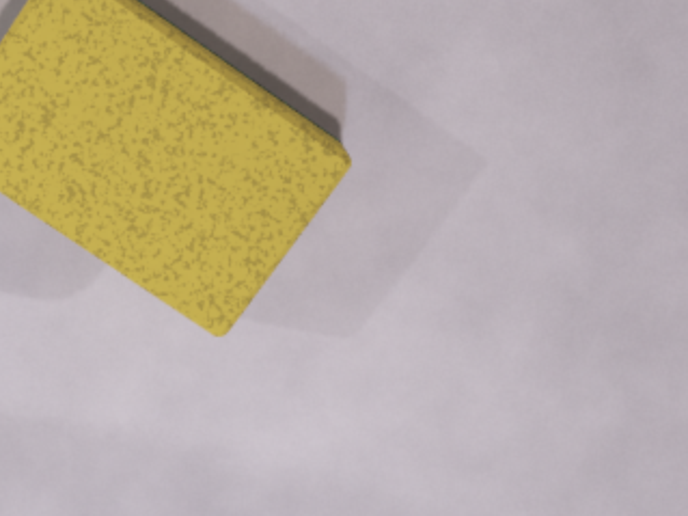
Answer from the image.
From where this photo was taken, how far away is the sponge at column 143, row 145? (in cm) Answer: 42 cm.
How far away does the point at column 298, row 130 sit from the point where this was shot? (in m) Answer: 0.42 m.
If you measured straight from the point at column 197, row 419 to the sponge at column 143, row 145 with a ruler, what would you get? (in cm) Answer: 10 cm.
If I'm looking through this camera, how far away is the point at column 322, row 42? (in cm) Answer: 44 cm.
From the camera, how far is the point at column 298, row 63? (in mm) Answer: 442 mm.
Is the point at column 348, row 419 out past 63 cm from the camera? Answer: No.
